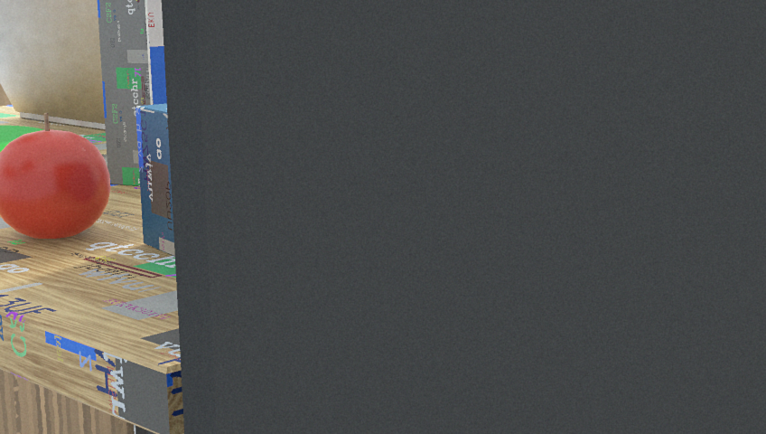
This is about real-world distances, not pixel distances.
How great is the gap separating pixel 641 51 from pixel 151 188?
27.0 cm

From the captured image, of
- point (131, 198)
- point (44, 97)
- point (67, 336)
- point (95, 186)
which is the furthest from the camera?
point (44, 97)

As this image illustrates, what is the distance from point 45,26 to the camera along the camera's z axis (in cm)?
118.0

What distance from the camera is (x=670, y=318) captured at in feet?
2.240

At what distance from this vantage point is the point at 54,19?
116.1cm

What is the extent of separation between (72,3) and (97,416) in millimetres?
1593

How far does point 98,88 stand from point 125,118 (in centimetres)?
27.5

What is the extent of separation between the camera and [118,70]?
915 mm

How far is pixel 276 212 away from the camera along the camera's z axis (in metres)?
0.490

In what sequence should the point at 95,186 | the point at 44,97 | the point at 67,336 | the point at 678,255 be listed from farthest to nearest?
the point at 44,97 > the point at 95,186 > the point at 678,255 > the point at 67,336

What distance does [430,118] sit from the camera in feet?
1.775

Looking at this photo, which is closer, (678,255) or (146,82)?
(678,255)

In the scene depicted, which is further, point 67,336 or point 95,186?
point 95,186

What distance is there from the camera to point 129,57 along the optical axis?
0.909 metres

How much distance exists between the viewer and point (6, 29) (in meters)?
1.234

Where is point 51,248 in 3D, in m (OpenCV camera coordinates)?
(-0.182, 0.017, 0.738)

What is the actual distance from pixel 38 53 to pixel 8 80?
3.61 inches

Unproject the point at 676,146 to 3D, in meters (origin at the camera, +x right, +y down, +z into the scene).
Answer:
(0.145, -0.035, 0.667)

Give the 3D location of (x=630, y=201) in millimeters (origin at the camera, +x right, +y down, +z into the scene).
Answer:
(119, -8, 645)

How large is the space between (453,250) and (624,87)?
132mm

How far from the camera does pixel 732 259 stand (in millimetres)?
717

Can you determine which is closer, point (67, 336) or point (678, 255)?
point (67, 336)

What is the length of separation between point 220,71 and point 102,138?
731 millimetres
